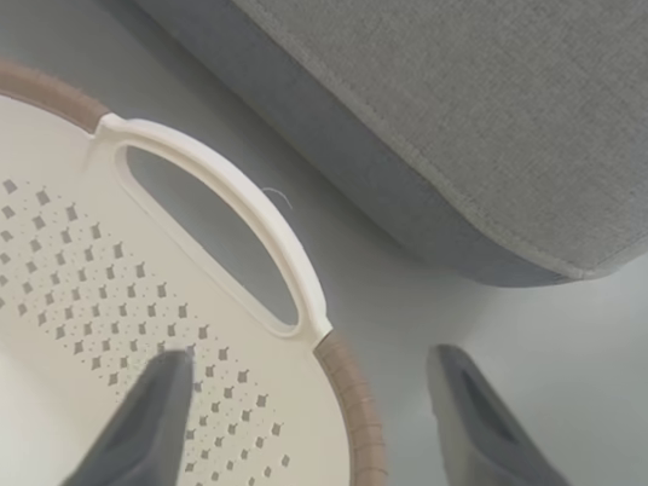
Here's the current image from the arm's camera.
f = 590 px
From the camera's point of view, is the spot at pixel (x=358, y=422) or the spot at pixel (x=406, y=295) farther away?

spot at pixel (x=406, y=295)

Taking 58 cm as the threshold, is the spot at pixel (x=481, y=229) beyond it from the camera?

Nope.

Which one is more distant from the lens: the spot at pixel (x=144, y=302) or the spot at pixel (x=646, y=352)?

spot at pixel (x=646, y=352)

distance from camera to the spot at pixel (x=429, y=313)? Give it in cm. Leave out the unit.

44.8

Give me the direct distance from the spot at pixel (x=144, y=302) to the spot at pixel (x=646, y=352). Give it in cm. Leave out the unit.

48.8

Can you tell how far the spot at pixel (x=134, y=126) is from the camera? Give it in cm. Leave out the unit.

20.0

What's the spatial distance between the spot at pixel (x=358, y=422) and the spot at pixel (x=429, y=313)? Give it in cm. Leave out the unit.

27.2

